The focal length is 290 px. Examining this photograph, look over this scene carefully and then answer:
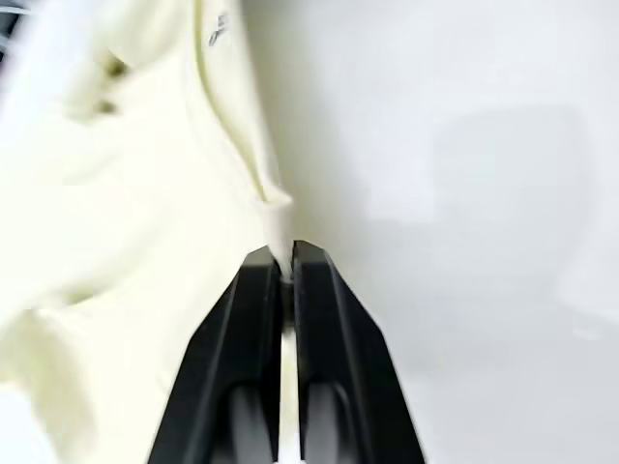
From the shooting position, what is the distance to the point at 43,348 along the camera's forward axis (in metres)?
0.214

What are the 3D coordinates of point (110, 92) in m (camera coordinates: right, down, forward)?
(-0.118, -0.092, 0.176)

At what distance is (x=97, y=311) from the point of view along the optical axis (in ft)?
0.640

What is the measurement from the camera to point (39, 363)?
8.45 inches

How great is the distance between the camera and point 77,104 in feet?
0.620

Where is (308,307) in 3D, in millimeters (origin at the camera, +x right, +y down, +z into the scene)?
(0, 14, 64)

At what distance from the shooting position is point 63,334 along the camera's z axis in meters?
0.207

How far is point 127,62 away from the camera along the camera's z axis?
0.164 meters

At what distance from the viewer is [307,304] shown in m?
0.064

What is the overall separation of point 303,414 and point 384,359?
0.065ft

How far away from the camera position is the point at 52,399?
0.210 m

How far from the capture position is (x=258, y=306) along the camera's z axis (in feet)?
0.212

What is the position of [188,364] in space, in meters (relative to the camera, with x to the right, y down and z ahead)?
(-0.024, 0.024, 0.060)
